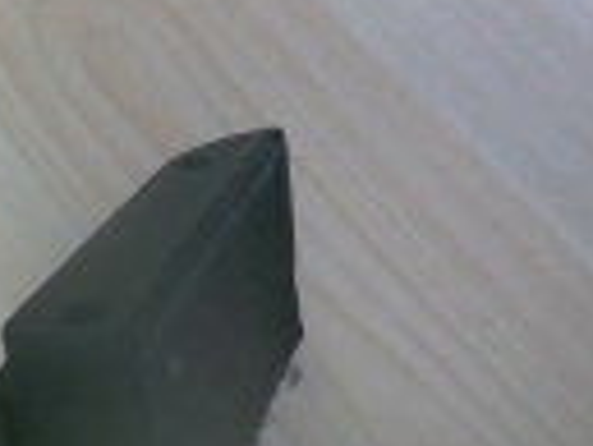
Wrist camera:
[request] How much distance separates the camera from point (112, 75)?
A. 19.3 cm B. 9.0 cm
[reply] A
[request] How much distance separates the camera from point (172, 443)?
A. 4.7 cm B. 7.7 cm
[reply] B
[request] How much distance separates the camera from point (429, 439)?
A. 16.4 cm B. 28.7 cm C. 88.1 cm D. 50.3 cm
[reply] A
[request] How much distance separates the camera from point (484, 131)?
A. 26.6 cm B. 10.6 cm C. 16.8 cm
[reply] C
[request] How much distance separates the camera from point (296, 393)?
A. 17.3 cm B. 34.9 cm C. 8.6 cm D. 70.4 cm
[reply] A
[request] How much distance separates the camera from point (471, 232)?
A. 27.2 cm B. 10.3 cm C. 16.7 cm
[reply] C
